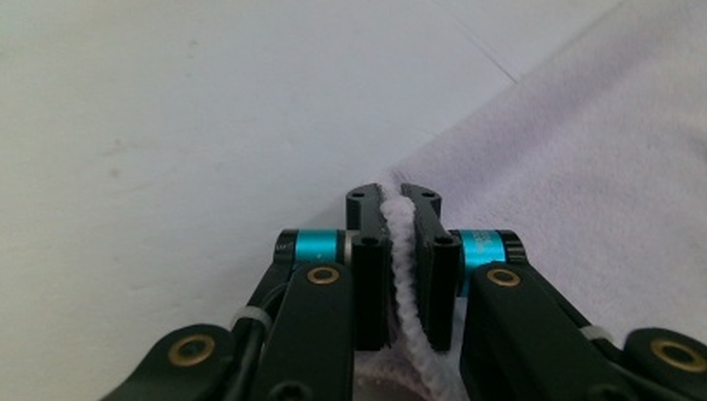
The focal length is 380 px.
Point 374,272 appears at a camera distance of 0.077 m.
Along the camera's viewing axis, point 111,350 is 0.098 m out.
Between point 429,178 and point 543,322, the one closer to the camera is point 543,322.
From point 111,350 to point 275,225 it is 0.054 m.
